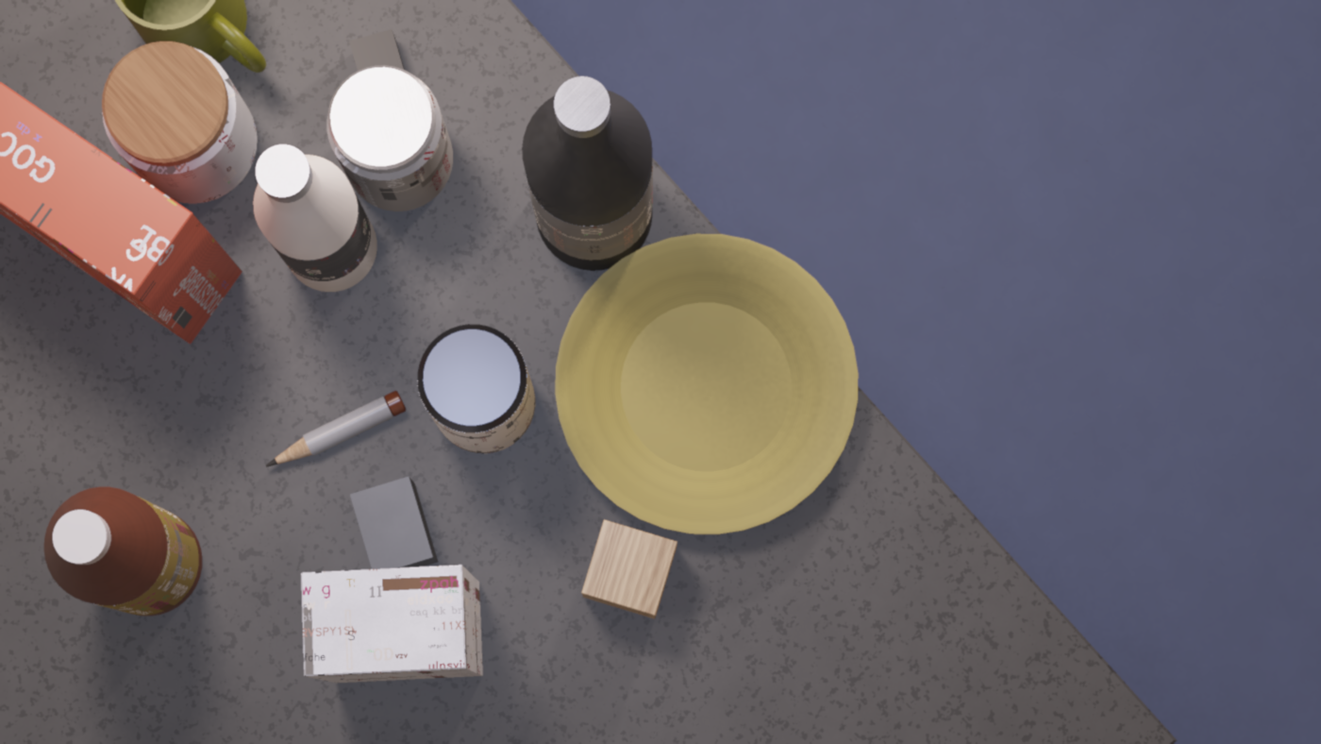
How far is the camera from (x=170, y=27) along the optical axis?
65.81 inches

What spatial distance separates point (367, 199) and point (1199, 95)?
42.36 inches

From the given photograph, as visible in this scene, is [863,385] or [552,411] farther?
[863,385]

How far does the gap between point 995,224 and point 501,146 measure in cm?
87.2

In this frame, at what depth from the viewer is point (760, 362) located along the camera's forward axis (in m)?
1.742

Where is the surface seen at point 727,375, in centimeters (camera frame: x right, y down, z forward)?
(4.3, 0.2, 174.1)

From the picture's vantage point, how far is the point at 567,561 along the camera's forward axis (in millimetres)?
1728

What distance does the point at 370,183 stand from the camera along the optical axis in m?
1.674

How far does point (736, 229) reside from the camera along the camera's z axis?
253.0 centimetres

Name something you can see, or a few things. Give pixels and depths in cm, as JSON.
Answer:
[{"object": "block", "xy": [393, 526], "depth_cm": 168.7}]

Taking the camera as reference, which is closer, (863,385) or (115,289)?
(115,289)

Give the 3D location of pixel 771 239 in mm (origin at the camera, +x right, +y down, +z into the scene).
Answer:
(104, -124, 2529)

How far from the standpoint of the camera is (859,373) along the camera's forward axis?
2512 millimetres

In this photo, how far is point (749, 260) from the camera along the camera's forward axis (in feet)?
5.699

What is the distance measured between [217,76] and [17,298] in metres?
0.220

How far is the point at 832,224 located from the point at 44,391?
3.206 feet

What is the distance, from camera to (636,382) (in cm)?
174.0

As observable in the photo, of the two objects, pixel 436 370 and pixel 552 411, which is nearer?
pixel 436 370
